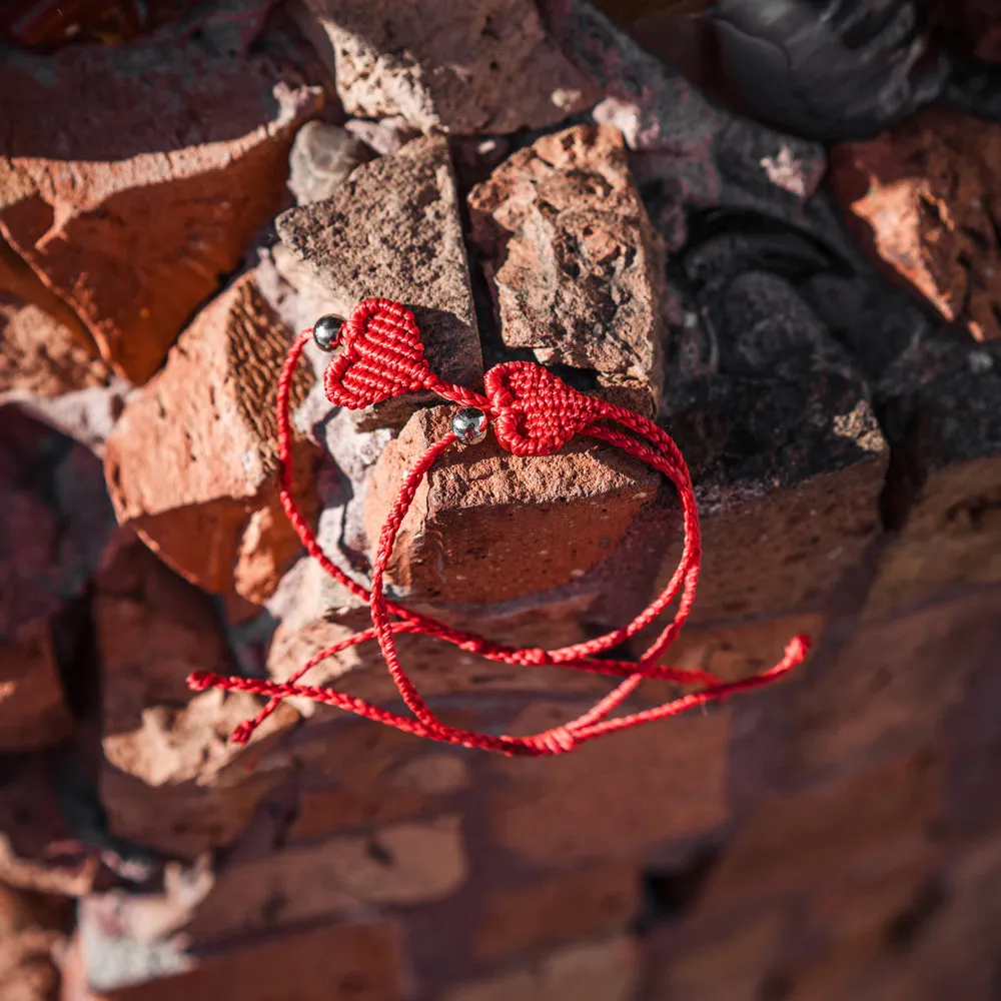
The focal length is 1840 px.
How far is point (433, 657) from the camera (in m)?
0.350
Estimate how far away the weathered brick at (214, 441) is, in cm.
34.2
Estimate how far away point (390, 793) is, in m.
0.405
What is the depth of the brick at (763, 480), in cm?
33.7
